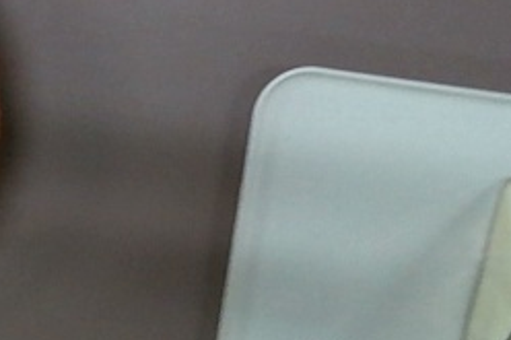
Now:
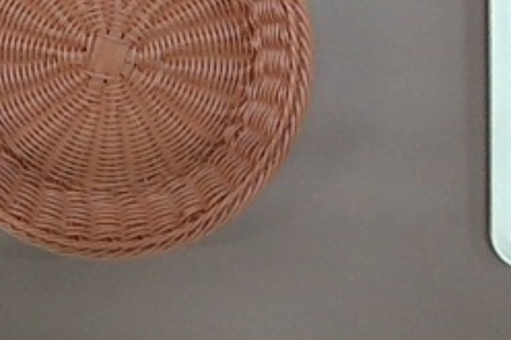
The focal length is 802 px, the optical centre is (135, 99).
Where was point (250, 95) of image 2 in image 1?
out of view
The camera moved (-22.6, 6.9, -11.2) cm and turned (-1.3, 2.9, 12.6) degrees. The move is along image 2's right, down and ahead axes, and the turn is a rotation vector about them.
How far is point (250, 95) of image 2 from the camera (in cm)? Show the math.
Same point in image 1: out of view, so can't triangulate
Depth ≈ 60.9 cm
